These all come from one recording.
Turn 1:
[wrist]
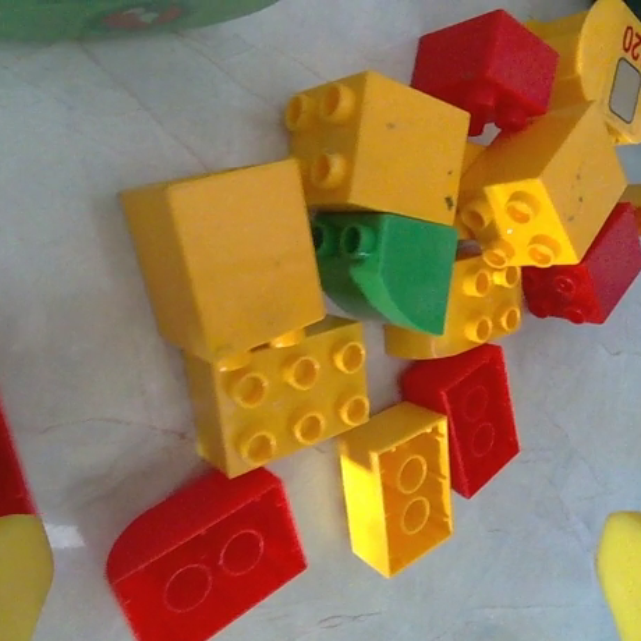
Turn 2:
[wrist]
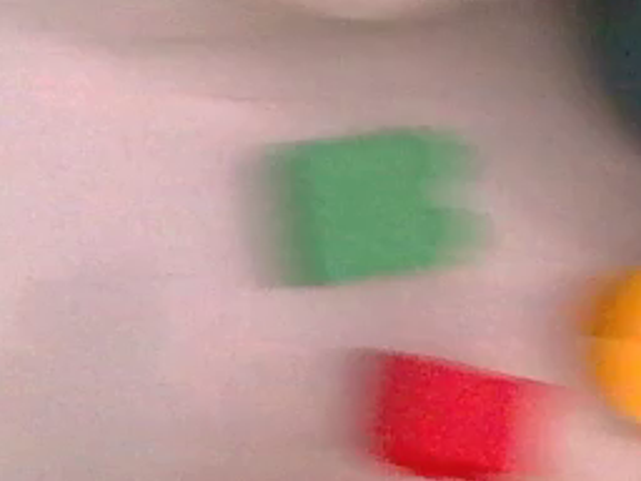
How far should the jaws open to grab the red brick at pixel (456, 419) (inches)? around 1.0 inches
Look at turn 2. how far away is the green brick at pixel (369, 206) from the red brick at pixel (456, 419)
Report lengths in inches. around 1.9 inches
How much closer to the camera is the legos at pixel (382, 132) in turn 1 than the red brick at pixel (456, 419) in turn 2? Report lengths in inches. 2.6 inches
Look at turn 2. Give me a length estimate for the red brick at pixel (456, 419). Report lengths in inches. around 1.5 inches
